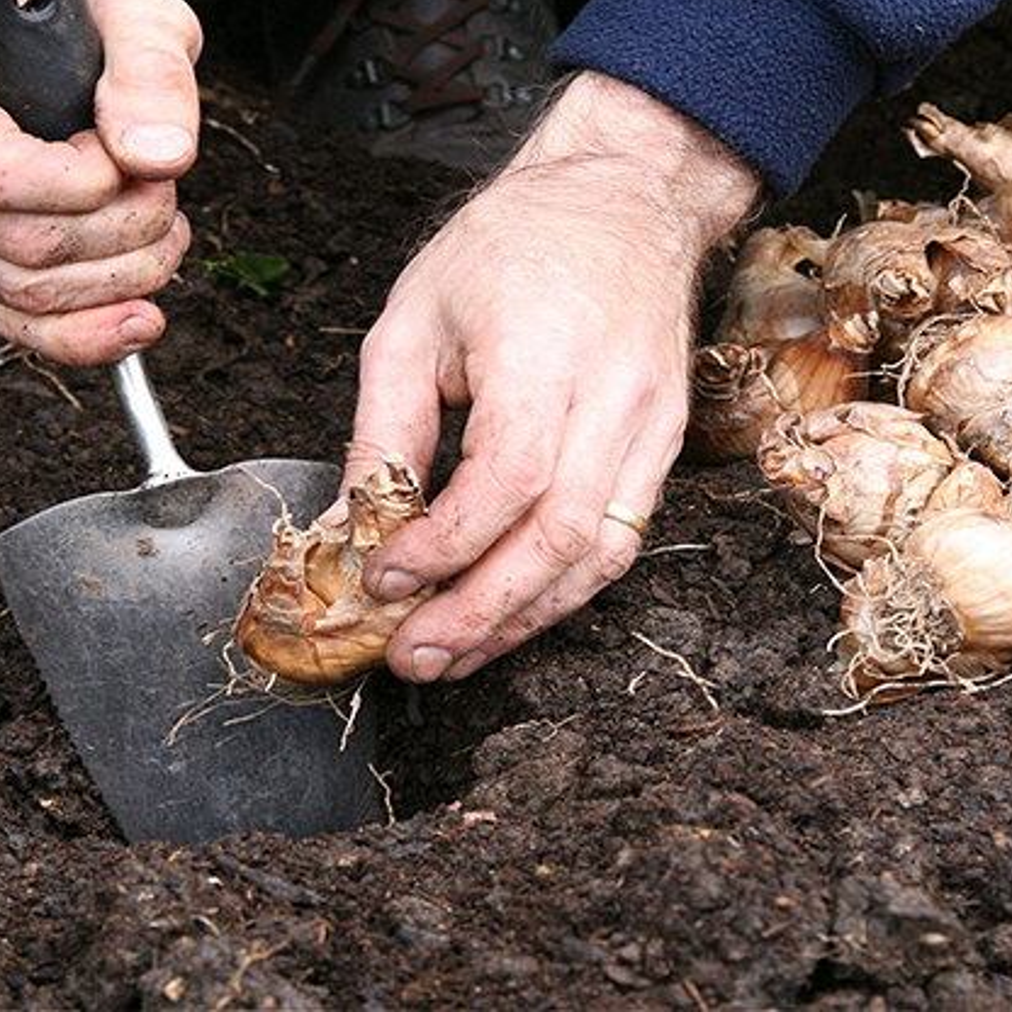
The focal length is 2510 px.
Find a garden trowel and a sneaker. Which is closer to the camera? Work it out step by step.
Garden trowel: pixel (166, 531), depth ≈ 69.2 cm
Sneaker: pixel (422, 32), depth ≈ 99.1 cm
Depths: 69.2 < 99.1
Closer to the camera: garden trowel
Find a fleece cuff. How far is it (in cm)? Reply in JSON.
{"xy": [726, 57], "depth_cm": 73.1}
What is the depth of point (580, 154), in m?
0.729
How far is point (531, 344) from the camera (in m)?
0.636
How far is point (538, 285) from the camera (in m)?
0.650
